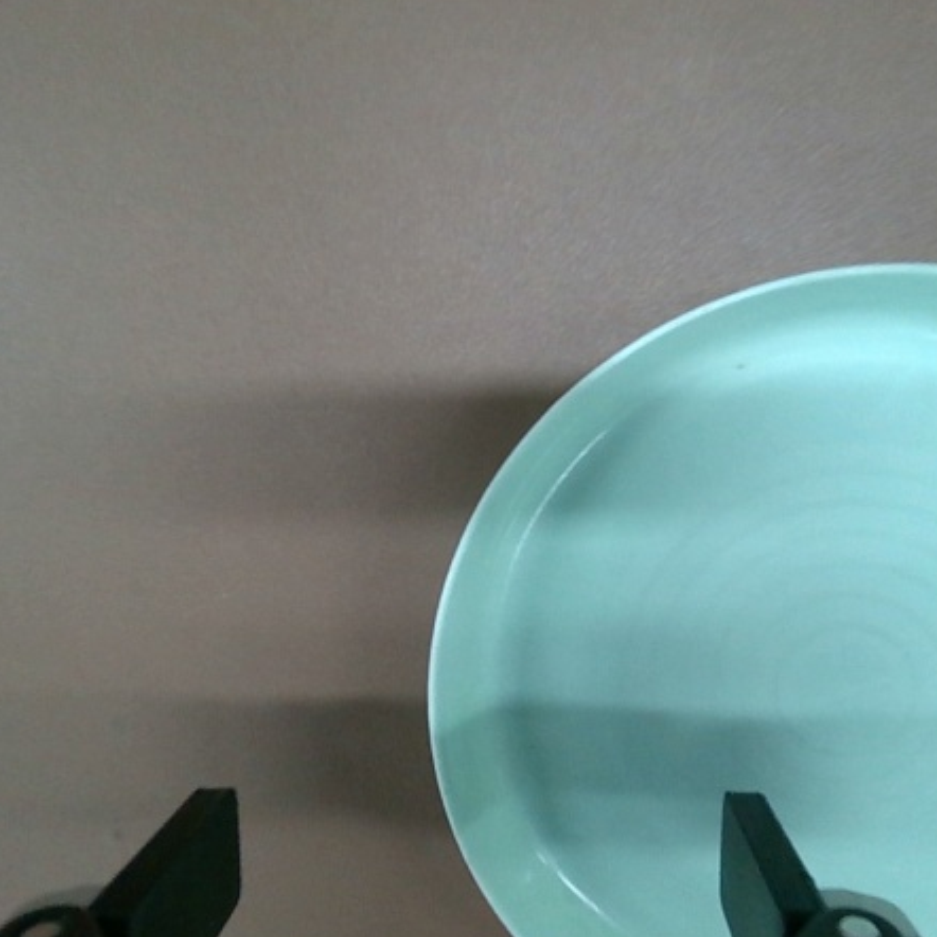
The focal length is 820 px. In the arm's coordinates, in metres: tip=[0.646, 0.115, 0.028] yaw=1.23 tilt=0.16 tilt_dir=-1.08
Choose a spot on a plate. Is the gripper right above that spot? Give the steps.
Plate: pixel (851, 552)
Going straight down, the gripper lands at: (505, 733)
Error right in the image ≈ 0.078 m
Error up in the image ≈ 0.044 m
Image right, in the arm's axes = (cos(yaw), sin(yaw)) = (cos(1.23), sin(1.23)) = (0.334, 0.942)
Image up, in the arm's axes = (-sin(yaw), cos(yaw)) = (-0.942, 0.334)
Move = error right × image right + error up × image up = 0.078 × (0.334, 0.942) + 0.044 × (-0.942, 0.334) = (-0.015, 0.088) m
New position = tip + move = (0.646, 0.115) + (-0.015, 0.088) = (0.631, 0.203) m
Length of the move = √((-0.015)² + 0.088²) = 0.089 m
Lined up (within 0.02 m)? 0.089 ≥ 0.02, so no
